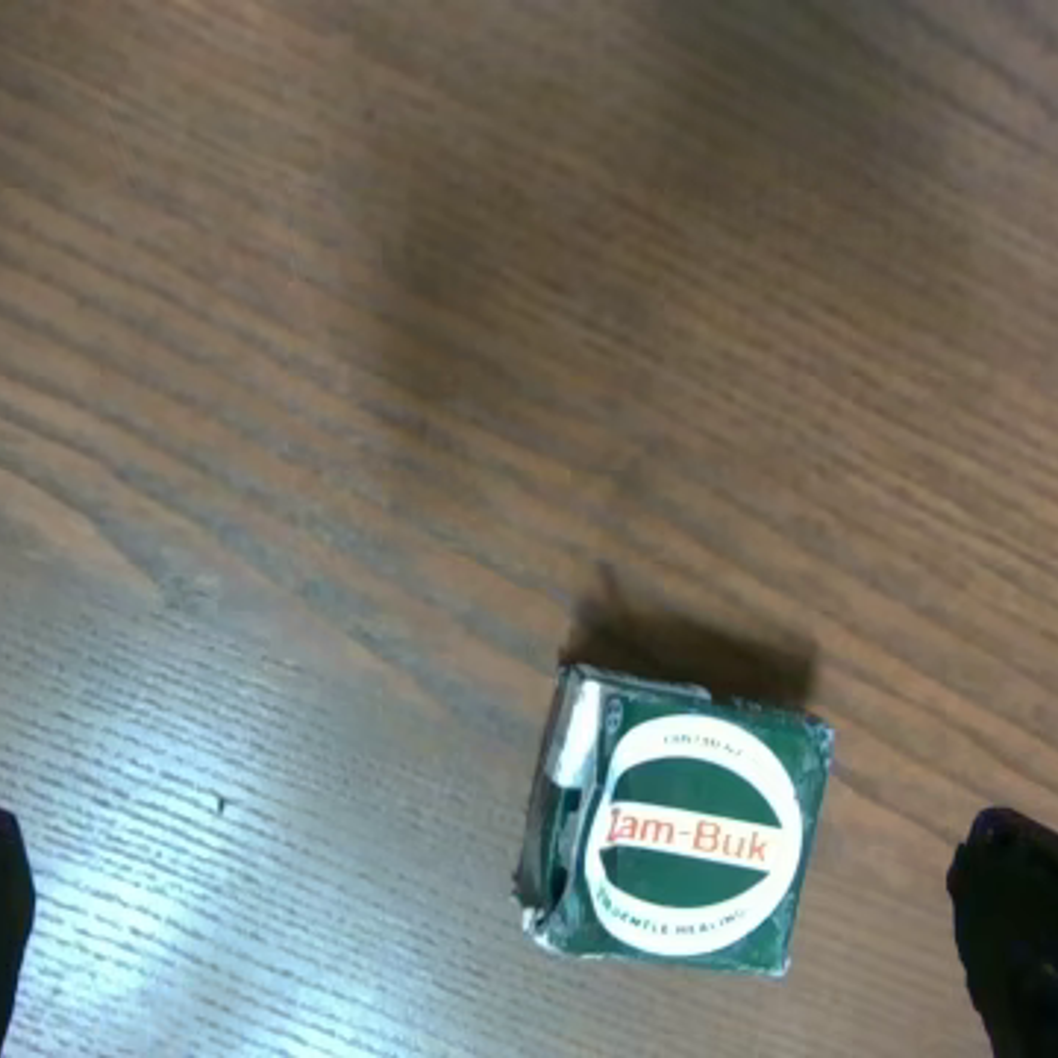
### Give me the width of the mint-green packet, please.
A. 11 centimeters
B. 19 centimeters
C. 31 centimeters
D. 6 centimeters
D

